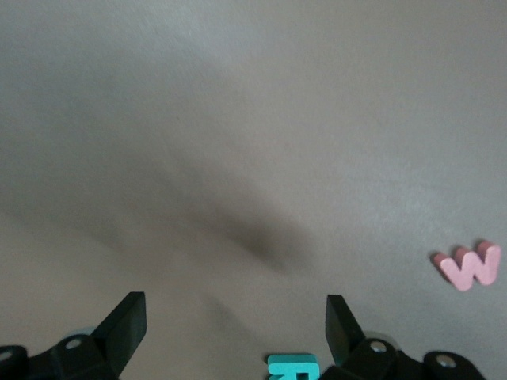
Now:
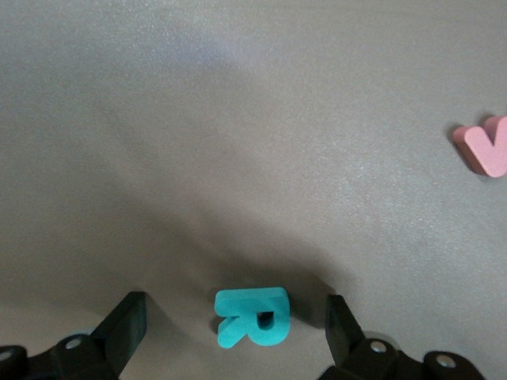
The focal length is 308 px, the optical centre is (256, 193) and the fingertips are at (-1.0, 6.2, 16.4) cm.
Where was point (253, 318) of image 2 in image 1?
[294, 376]
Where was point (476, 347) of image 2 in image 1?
out of view
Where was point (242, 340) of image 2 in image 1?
out of view
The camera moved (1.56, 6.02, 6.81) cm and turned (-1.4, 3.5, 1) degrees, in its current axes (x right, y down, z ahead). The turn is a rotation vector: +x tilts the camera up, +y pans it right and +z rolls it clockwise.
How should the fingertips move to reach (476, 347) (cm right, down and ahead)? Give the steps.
In image 1: out of view, so can't triangulate
Depth ≈ 15.1 cm
Right of the camera = (x - centre x) * depth / focal length = (476 - 256) * 15.1 / 308 = 10.8 cm
Down from the camera = (y - centre y) * depth / focal length = (347 - 193) * 15.1 / 308 = 7.6 cm
Offset = (right, down, depth) - fingertips = (10.8, 7.6, 15.1) - (-1.0, 6.2, 16.4) = (11.8, 1.4, -1.3) cm
Between the fingers? no
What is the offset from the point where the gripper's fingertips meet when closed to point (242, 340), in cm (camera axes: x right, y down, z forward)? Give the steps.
In image 1: out of view, so can't triangulate
Depth ≈ 14.9 cm
Right of the camera = (x - centre x) * depth / focal length = (242 - 256) * 14.9 / 308 = -0.7 cm
Down from the camera = (y - centre y) * depth / focal length = (340 - 193) * 14.9 / 308 = 7.1 cm
Offset = (right, down, depth) - fingertips = (-0.7, 7.1, 14.9) - (-1.0, 6.2, 16.4) = (0.3, 0.9, -1.5) cm
Between the fingers? yes
